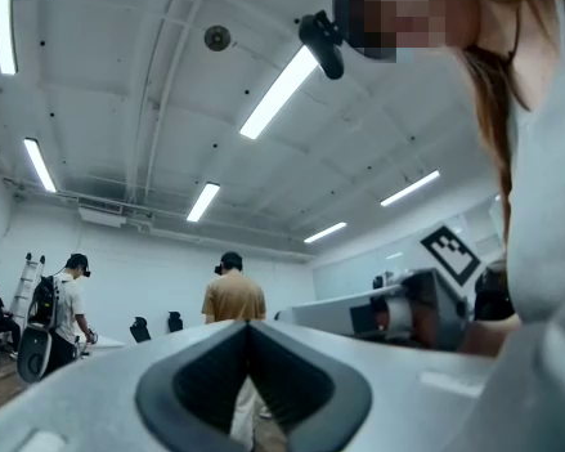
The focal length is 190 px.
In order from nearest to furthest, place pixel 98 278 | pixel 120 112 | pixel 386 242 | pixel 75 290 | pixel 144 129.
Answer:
pixel 75 290, pixel 120 112, pixel 144 129, pixel 98 278, pixel 386 242

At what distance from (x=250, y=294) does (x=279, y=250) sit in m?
3.55

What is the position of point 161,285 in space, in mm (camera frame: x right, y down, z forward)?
(-2251, 1160, 3123)

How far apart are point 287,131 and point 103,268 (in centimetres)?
393.1

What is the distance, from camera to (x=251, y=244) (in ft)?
15.01

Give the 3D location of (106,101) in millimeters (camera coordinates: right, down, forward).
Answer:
(-1955, -1507, 1422)

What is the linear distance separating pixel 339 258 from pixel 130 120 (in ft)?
17.45

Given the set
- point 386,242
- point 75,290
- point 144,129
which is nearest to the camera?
point 75,290

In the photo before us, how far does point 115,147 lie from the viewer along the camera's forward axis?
2.01 metres

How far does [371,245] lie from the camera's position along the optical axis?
4713 millimetres

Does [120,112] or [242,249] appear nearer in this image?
[120,112]

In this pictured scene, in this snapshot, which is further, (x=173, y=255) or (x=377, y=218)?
(x=377, y=218)

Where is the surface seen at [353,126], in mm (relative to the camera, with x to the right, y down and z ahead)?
(820, -1085, 2048)

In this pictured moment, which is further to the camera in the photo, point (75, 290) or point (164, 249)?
point (164, 249)

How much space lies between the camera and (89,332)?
99.1 cm

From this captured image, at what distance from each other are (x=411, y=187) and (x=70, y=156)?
5.77 m

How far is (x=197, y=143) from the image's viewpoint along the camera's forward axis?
2537 mm

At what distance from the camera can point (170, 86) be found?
1.57 meters

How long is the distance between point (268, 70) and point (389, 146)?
2477mm

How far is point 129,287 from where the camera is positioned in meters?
2.71

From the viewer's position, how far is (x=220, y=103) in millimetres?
2065

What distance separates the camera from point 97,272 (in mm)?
2404

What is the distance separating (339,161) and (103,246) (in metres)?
4.66
